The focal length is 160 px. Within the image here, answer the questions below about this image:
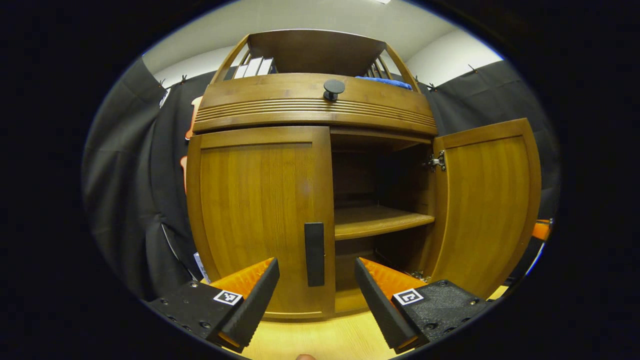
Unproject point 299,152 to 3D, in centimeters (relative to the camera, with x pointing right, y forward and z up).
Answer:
(-3.3, 26.4, 5.7)

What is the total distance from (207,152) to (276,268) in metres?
0.245

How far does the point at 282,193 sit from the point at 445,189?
1.147 feet

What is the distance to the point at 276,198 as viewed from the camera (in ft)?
0.850

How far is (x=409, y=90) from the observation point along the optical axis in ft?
0.993

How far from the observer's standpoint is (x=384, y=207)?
0.539 m

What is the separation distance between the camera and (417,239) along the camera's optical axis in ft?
1.253

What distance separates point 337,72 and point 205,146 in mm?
779

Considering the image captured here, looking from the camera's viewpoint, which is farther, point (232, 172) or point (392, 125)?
point (392, 125)

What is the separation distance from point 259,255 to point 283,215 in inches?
3.97

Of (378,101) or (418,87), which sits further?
(418,87)

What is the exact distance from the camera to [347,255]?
0.645 metres

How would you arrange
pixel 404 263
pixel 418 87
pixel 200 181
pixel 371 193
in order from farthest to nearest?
pixel 371 193 → pixel 404 263 → pixel 418 87 → pixel 200 181

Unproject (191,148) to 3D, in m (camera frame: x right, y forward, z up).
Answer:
(-0.240, 0.225, 0.073)

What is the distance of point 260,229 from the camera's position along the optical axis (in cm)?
25.3

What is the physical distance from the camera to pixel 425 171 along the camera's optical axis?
1.161 feet

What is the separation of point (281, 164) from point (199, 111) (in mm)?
227

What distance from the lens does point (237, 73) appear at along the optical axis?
33.5 cm

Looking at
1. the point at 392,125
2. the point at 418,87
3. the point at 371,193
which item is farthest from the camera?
the point at 371,193

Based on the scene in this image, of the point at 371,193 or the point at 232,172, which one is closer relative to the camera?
the point at 232,172

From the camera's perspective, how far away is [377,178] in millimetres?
620

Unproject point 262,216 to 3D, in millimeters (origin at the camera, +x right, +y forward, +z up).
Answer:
(-95, 254, -66)

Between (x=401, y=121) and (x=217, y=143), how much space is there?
1.200 feet
